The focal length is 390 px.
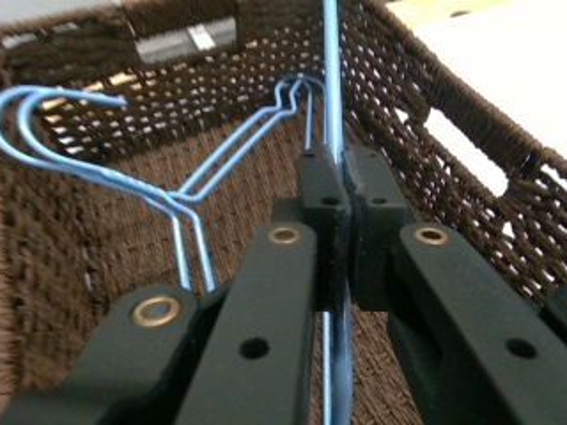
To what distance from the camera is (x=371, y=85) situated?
31.6 cm

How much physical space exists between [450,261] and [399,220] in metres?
0.018

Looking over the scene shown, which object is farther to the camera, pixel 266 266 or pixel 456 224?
pixel 456 224

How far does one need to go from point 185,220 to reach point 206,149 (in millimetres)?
76

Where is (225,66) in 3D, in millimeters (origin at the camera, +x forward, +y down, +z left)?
(342, -129, 50)

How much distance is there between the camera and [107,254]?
0.287 m

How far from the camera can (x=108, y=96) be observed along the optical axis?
29.5 cm

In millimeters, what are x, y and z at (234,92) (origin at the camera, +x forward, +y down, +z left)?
(366, -113, 45)

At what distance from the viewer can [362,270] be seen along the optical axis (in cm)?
8.8

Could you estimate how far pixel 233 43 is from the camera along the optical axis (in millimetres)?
328

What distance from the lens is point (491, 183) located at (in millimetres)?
325

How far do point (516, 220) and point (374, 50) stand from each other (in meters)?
0.168

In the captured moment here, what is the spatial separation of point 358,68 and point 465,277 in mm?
293

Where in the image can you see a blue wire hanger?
[330,80]

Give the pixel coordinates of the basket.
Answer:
(473, 144)

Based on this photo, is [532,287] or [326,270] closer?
[326,270]

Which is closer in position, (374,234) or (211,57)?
(374,234)

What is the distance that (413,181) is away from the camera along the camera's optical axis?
30.2cm

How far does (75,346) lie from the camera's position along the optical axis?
202mm
